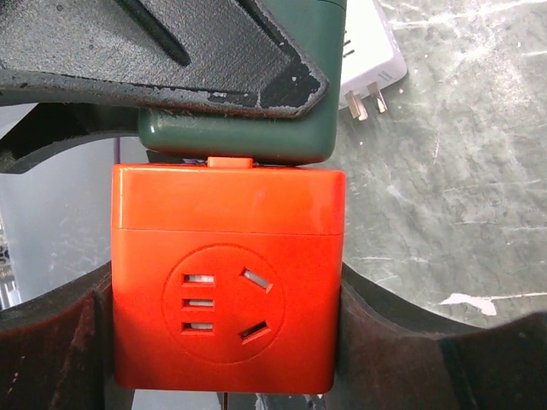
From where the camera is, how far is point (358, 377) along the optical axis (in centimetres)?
7.9

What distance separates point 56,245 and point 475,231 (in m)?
0.502

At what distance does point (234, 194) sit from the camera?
89 mm

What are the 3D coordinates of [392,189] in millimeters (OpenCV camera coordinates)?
(85, -11, 274)

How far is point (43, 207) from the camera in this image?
0.506m

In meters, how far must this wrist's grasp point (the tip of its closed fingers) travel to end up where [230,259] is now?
0.059

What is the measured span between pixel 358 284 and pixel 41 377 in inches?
2.89

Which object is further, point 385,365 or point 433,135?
point 433,135

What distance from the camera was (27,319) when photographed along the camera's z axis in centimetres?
6.8

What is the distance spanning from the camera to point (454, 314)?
263mm

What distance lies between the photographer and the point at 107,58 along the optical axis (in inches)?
3.10

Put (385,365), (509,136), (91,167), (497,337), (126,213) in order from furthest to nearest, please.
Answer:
1. (91,167)
2. (509,136)
3. (126,213)
4. (385,365)
5. (497,337)

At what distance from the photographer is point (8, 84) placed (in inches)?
2.84

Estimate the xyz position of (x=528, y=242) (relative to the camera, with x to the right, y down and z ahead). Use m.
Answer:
(0.156, 0.023, 0.237)

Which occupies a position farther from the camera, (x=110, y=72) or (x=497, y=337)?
(x=110, y=72)

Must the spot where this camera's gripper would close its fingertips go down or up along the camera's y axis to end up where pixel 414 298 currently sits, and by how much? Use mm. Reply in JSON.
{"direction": "down", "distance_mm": 49}

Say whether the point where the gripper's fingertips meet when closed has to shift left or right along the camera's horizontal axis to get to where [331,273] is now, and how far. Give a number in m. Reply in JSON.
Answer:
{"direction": "right", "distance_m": 0.031}

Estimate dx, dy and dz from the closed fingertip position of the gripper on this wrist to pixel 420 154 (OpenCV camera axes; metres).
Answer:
(0.117, -0.053, 0.114)

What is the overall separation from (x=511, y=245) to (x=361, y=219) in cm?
9.5

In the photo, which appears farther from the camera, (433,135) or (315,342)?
(433,135)

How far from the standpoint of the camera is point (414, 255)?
0.271 meters

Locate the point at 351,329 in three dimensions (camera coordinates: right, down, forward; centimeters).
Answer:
(1.7, 2.7, 8.3)

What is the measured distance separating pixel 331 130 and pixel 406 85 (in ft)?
0.636

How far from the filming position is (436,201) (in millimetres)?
260

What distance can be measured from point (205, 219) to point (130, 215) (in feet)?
0.060

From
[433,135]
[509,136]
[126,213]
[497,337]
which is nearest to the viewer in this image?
[497,337]
